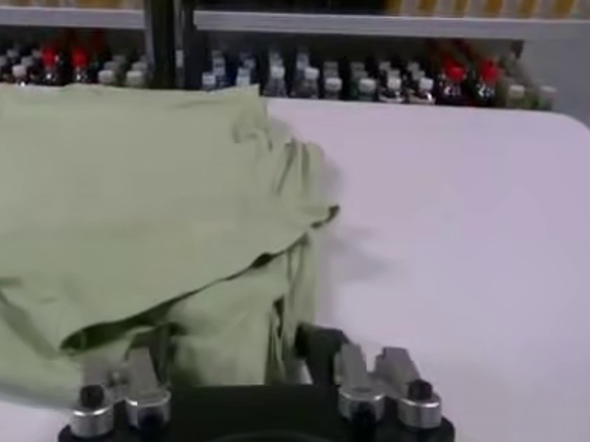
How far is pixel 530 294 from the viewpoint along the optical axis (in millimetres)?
290

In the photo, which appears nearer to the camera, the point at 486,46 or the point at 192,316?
the point at 192,316

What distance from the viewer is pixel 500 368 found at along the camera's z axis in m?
0.244

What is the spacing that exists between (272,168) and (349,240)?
0.082 meters

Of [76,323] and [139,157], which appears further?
[139,157]

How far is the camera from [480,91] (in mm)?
1266

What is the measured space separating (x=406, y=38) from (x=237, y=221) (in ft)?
4.065

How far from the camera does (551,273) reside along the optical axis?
0.307m

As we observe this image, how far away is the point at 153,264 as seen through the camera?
0.259 m

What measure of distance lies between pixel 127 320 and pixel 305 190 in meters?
0.149

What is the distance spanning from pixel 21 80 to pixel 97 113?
93.7 centimetres

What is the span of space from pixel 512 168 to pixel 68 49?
3.846ft

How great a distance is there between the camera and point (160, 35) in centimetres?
105.5

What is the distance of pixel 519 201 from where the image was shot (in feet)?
1.216

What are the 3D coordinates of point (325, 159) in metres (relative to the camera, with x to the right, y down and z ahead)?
(0.022, -0.048, 0.396)

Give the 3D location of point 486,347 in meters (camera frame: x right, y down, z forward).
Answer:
(0.092, 0.062, 0.255)

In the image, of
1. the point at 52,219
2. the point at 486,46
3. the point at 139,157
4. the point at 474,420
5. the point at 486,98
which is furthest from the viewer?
the point at 486,46

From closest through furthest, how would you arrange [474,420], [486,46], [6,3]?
1. [474,420]
2. [6,3]
3. [486,46]

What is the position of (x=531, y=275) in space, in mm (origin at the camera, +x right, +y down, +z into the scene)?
(134, 31, 304)

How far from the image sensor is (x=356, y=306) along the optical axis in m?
0.267

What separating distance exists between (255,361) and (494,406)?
0.347 ft

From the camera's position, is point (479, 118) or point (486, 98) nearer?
point (479, 118)

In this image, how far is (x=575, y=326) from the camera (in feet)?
0.899
